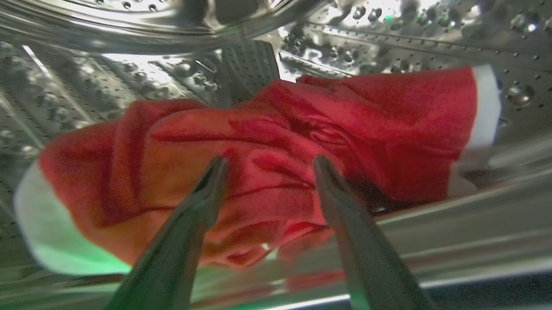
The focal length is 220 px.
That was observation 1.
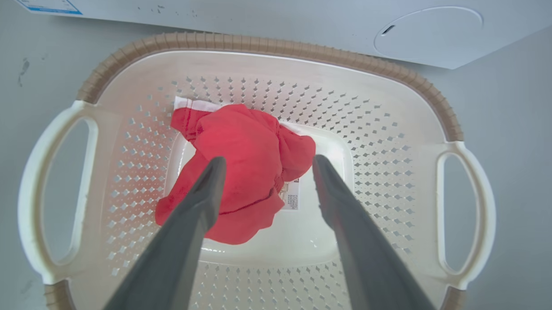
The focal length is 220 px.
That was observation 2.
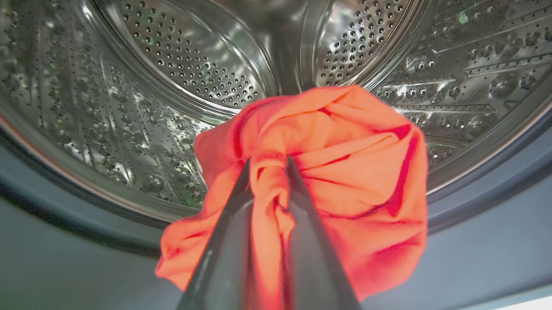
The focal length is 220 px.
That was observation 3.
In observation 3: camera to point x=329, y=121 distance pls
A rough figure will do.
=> 10 centimeters
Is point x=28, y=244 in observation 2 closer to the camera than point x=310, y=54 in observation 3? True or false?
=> True
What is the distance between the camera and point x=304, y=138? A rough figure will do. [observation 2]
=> 29 centimeters
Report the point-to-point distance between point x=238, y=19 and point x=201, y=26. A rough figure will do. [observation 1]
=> 5 centimeters
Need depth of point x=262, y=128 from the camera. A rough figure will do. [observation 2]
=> 22 centimeters
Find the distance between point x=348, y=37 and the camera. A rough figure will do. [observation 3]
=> 37 centimeters
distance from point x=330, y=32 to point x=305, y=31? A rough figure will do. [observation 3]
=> 4 centimeters
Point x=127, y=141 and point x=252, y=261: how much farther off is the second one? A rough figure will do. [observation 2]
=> 9 centimeters
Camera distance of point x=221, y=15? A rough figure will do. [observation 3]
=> 34 centimeters
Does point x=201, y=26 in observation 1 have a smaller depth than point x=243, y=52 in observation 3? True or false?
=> True
